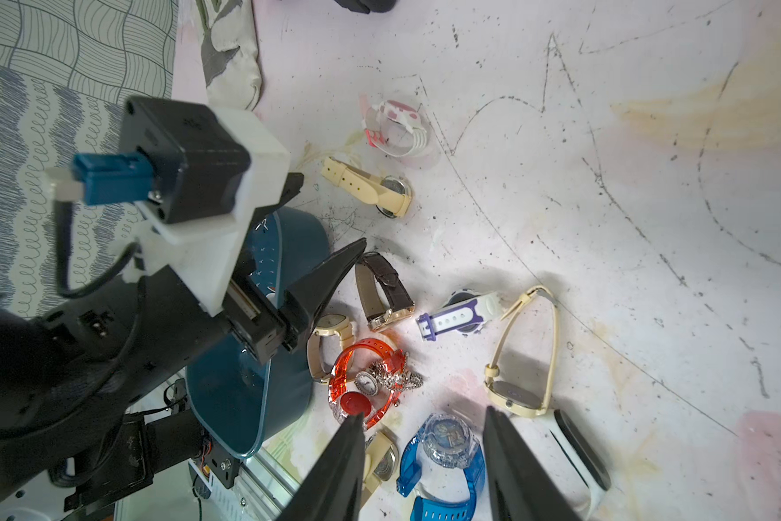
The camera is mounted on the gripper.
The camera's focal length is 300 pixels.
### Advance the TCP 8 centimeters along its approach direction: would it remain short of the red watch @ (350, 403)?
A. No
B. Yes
B

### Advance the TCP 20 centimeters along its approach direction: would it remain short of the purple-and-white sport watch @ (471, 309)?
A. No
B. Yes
A

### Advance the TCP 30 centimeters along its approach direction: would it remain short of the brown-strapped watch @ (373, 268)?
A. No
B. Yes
A

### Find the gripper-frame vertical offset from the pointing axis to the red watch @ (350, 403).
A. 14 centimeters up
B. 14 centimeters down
B

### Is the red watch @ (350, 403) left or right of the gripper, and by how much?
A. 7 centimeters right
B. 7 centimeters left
B

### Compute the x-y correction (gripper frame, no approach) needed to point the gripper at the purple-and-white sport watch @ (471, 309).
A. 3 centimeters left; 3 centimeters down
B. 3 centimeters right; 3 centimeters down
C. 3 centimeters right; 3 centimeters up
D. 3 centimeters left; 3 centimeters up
B

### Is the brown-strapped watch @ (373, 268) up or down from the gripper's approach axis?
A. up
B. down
B

